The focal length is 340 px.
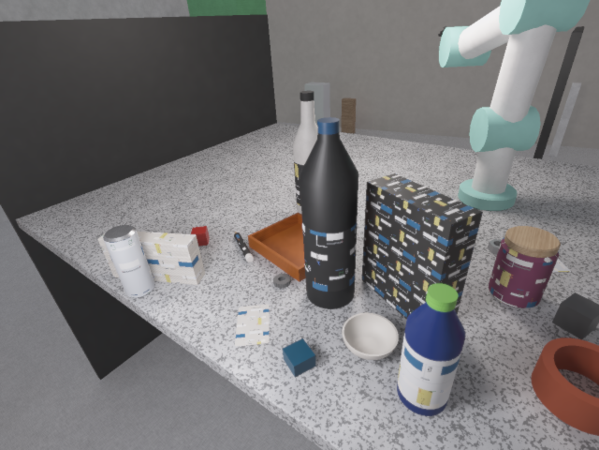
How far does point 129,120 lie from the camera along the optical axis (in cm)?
113.2

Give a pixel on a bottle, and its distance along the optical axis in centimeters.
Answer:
[329, 218], 49.4 centimeters

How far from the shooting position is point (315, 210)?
1.620 feet

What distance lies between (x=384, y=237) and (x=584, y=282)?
39.0 centimetres

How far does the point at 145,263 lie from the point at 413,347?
1.585 ft

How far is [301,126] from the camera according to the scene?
2.467 ft

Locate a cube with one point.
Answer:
(201, 235)

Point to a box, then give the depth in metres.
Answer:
[415,241], 0.483 metres

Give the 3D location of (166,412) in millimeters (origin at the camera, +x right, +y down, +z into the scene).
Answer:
(-464, 650, 1177)

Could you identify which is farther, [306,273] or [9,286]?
[9,286]

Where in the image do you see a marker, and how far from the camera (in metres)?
[243, 247], 0.739 metres

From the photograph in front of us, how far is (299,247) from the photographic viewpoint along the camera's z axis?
0.746 meters

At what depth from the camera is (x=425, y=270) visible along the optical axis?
481 millimetres

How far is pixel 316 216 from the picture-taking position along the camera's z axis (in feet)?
1.634

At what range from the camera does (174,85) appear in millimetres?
1229

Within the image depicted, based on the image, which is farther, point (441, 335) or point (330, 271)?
point (330, 271)

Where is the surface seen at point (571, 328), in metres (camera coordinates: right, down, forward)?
(0.411, 0.156, 0.511)

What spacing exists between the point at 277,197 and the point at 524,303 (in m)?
0.642

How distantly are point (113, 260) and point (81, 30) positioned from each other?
2.530ft

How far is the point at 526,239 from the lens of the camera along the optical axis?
1.730 ft

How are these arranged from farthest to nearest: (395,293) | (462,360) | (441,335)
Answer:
1. (395,293)
2. (462,360)
3. (441,335)
